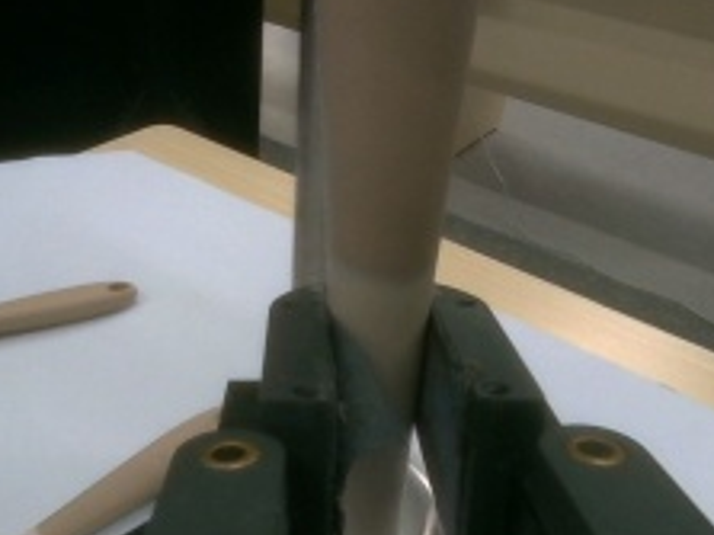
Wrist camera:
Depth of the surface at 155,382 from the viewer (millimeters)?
That's 395 millimeters.
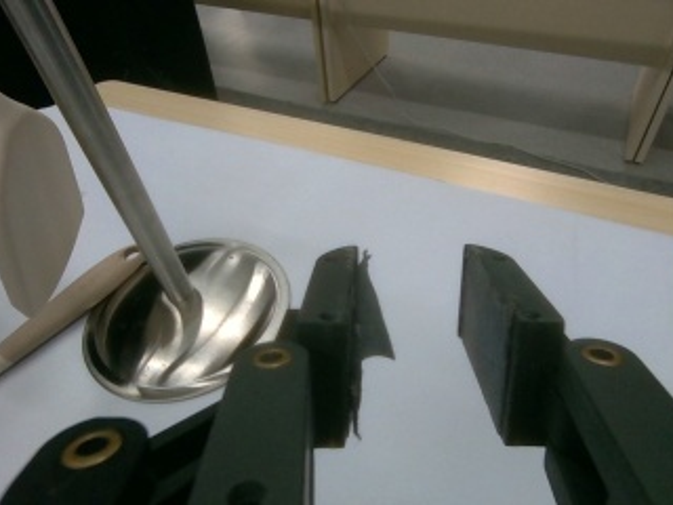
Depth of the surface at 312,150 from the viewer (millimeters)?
That's 510 millimeters.
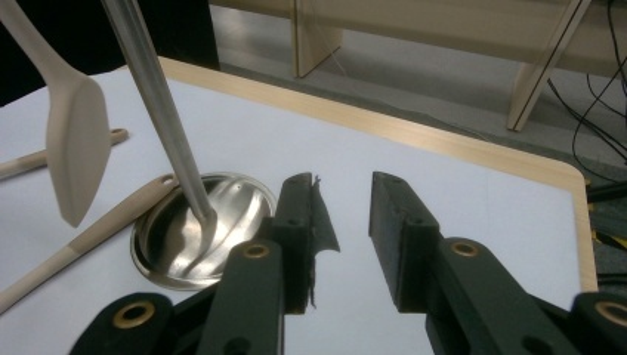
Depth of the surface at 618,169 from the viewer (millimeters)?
That's 1298 millimeters.
